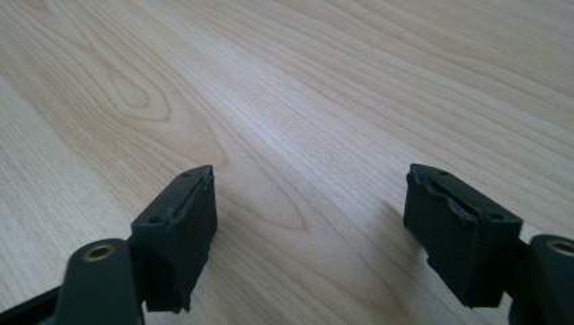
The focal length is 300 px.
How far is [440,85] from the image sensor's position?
0.459 ft

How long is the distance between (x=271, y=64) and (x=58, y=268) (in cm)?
11.9

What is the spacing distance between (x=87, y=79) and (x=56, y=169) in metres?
0.050

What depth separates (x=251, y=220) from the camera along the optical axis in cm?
10.5

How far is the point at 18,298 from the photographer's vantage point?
0.302ft

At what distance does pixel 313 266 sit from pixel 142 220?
0.190 feet

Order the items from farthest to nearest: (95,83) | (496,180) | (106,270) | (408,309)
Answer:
(95,83), (496,180), (408,309), (106,270)

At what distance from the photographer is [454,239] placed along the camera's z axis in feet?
0.220

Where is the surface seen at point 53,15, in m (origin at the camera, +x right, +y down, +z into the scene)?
(-0.132, -0.083, 0.166)

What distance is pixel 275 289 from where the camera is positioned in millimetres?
94

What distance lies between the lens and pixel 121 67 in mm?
145

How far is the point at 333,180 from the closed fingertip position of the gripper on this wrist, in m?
0.009

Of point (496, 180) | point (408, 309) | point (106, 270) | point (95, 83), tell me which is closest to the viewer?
point (106, 270)

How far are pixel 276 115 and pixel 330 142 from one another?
2.7 cm

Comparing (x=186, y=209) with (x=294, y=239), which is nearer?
(x=186, y=209)

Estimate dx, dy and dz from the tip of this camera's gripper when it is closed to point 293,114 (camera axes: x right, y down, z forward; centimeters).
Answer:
(-0.6, -2.8, 1.8)

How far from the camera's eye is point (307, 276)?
96mm

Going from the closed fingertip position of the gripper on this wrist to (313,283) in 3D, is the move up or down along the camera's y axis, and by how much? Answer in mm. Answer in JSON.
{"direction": "down", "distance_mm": 33}

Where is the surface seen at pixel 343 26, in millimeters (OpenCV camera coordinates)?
(31, -75, 162)

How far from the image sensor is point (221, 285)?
0.094m

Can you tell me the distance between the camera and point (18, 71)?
5.64 inches

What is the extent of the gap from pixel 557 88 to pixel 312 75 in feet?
0.384

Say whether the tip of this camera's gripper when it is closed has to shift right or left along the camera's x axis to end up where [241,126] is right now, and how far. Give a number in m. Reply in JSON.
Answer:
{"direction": "left", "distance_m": 0.028}

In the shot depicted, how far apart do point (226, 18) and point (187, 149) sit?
0.291 ft

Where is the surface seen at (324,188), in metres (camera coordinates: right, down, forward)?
(0.014, 0.010, 0.112)

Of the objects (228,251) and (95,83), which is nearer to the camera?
(228,251)

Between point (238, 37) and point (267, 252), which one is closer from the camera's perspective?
point (267, 252)
